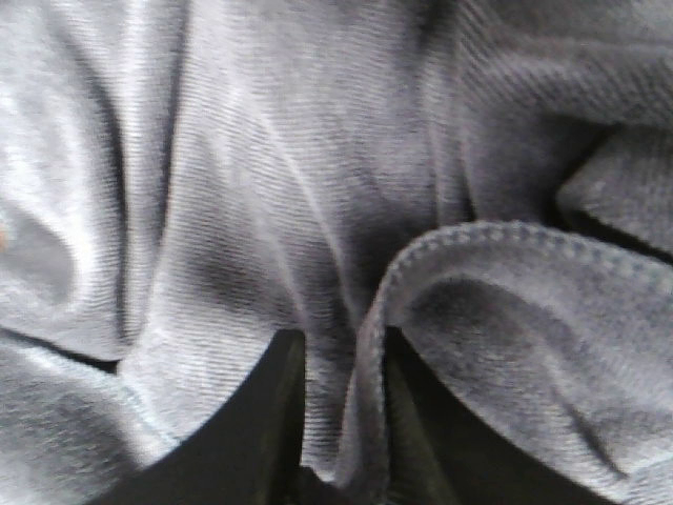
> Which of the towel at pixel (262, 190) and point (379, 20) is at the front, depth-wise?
point (379, 20)
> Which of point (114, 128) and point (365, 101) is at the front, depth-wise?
point (365, 101)
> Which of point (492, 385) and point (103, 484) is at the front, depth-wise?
point (492, 385)
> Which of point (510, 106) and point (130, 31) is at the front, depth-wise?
point (510, 106)
